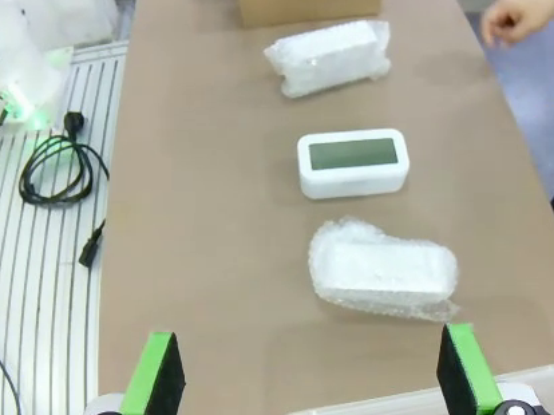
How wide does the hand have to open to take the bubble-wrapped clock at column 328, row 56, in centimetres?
About 8.5 centimetres.

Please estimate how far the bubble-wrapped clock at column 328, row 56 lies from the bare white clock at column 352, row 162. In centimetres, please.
About 16.4 centimetres.

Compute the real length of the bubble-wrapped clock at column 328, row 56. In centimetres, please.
About 16.2 centimetres.

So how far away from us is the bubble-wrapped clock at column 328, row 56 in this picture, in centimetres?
About 65.3 centimetres.

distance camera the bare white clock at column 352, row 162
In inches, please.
About 23.5 inches.

